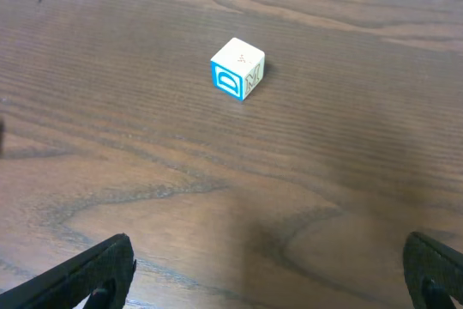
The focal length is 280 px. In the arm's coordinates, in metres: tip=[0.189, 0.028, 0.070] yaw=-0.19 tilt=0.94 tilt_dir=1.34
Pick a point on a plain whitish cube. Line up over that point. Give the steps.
Plain whitish cube: pixel (238, 60)
Where the gripper would land: (256, 278)
Error right in the image ≈ -0.017 m
Error up in the image ≈ 0.145 m
Image right, in the arm's axes = (cos(yaw), sin(yaw)) = (cos(-0.19), sin(-0.19)) = (0.982, -0.189)
Image up, in the arm's axes = (-sin(yaw), cos(yaw)) = (0.189, 0.982)
Move = error right × image right + error up × image up = -0.017 × (0.982, -0.189) + 0.145 × (0.189, 0.982) = (0.011, 0.146) m
Target = tip + move = (0.189, 0.028) + (0.011, 0.146) = (0.200, 0.174) m
Distance to move = √(0.011² + 0.146²) = 0.146 m
Lined up before the move (within 0.02 m)? 0.146 ≥ 0.02, so no
